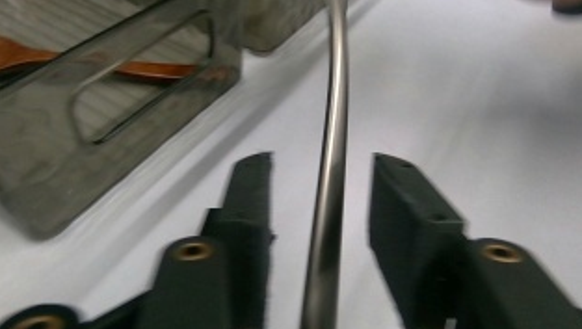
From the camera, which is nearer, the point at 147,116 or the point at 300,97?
the point at 147,116

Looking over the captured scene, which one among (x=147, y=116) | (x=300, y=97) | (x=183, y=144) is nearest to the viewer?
(x=147, y=116)

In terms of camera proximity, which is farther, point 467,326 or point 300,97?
point 300,97

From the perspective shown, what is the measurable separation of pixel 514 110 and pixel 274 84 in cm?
16.0

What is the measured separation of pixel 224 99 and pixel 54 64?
11.8 centimetres

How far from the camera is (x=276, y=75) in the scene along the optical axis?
265 millimetres

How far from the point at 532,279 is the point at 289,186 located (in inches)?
5.92

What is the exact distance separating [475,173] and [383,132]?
56mm

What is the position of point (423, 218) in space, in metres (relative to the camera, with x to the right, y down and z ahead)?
(0.024, 0.010, 0.075)

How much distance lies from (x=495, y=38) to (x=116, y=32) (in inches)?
11.54

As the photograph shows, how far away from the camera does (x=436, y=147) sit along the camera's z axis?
238 mm

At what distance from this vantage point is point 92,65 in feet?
0.483

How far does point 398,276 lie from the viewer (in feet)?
0.279

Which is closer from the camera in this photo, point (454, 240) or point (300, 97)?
point (454, 240)

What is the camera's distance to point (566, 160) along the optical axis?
24.2 centimetres

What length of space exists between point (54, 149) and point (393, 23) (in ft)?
0.868

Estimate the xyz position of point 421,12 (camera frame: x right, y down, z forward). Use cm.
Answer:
(10.9, -12.8, 33.8)

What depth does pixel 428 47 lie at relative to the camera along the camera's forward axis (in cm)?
30.5

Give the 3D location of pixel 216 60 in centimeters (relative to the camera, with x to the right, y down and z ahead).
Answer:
(-4.1, -5.7, 22.1)

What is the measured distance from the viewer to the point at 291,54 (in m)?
0.281

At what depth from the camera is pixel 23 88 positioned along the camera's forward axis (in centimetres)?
12.7

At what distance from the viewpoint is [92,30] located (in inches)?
10.81

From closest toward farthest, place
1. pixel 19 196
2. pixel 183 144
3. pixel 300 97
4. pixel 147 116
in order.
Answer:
1. pixel 19 196
2. pixel 147 116
3. pixel 183 144
4. pixel 300 97
